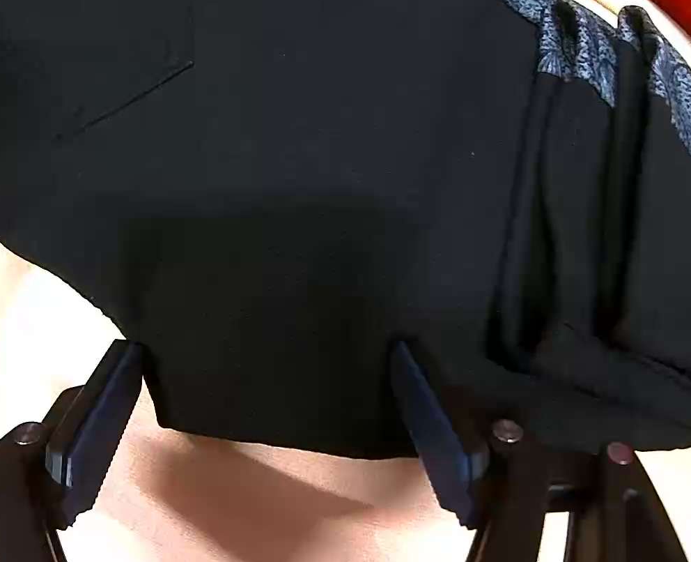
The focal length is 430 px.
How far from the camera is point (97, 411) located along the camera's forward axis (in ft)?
0.26

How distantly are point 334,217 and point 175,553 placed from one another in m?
0.14

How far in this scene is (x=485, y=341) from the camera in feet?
0.44

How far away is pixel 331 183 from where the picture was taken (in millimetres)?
132

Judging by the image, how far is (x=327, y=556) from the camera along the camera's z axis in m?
0.14

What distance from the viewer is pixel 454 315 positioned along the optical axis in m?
0.13

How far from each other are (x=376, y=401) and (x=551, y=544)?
0.12m

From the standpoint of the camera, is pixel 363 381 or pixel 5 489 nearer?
pixel 5 489

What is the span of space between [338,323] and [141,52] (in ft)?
0.39

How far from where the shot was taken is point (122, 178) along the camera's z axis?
12.3 cm

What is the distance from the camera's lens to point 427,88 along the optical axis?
0.14 meters

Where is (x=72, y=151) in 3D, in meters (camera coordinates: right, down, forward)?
(-0.092, -0.043, 0.121)

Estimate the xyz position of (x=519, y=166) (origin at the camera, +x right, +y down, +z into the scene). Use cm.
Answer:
(6.4, -3.8, 14.3)

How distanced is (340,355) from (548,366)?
0.07 metres

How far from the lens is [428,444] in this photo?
0.302ft

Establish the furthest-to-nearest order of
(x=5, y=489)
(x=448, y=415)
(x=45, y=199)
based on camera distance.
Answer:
(x=45, y=199), (x=448, y=415), (x=5, y=489)

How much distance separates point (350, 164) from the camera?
0.13 meters

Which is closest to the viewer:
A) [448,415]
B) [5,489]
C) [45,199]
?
[5,489]

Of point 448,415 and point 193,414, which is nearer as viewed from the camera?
point 448,415

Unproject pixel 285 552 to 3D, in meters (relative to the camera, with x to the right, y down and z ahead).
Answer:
(-0.017, 0.100, 0.135)

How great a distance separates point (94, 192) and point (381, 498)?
5.61 inches

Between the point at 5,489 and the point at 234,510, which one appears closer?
the point at 5,489

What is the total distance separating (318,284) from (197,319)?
0.04 metres
